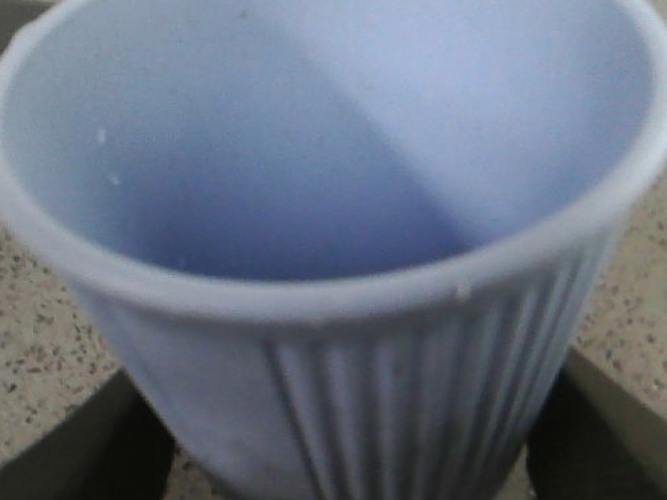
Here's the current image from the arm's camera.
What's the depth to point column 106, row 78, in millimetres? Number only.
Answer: 99
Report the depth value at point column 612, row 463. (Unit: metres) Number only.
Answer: 0.078
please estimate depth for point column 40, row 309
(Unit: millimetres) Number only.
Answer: 199
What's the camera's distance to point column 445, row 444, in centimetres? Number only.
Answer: 7.9
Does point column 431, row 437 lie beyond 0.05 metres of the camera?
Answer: yes
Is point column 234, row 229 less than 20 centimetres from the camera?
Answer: yes
